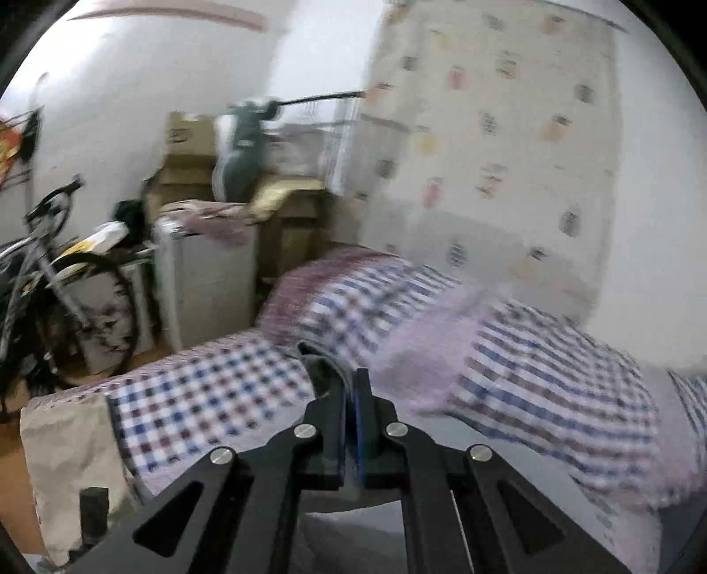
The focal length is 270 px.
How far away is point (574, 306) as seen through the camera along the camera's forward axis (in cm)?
72.2

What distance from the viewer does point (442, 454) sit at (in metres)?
0.067

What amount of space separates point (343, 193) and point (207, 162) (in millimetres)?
703

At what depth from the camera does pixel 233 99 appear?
1.310m

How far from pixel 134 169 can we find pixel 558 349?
2.059 metres

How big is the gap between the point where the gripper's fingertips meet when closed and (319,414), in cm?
4.1

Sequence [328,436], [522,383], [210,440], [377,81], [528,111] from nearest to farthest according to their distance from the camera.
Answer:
1. [328,436]
2. [210,440]
3. [522,383]
4. [528,111]
5. [377,81]

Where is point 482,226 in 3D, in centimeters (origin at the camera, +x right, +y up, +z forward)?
(49.2, 29.6, 89.0)

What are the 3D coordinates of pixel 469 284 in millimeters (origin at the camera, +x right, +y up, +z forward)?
(411, 76, 861)

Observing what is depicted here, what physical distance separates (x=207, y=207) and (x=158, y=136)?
0.858 metres

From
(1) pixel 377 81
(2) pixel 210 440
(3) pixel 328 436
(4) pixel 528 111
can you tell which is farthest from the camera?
(1) pixel 377 81

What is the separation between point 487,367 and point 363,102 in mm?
1241

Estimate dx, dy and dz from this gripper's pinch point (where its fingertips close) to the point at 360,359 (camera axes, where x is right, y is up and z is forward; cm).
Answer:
(2.9, -9.6, 55.3)

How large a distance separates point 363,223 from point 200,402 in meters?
1.004

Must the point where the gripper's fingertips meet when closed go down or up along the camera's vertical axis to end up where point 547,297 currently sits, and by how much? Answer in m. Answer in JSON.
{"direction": "up", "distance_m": 0.071}

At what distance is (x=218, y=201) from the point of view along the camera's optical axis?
41.26 inches

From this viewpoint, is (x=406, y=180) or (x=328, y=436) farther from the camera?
(x=406, y=180)

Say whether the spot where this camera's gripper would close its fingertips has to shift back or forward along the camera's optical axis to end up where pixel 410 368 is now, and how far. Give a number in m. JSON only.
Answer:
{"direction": "forward", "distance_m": 0.488}

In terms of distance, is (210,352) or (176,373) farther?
(210,352)

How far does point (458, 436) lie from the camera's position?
20.08 inches

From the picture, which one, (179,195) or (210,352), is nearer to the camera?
(210,352)

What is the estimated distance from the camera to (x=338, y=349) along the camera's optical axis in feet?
2.371

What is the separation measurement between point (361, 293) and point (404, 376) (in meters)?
0.256

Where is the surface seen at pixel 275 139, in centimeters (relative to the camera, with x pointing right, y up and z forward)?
(-38.7, 88.1, 120.1)

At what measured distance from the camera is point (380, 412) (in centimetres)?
9.0

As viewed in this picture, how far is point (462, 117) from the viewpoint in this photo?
808mm

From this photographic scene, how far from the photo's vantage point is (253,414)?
21.03 inches
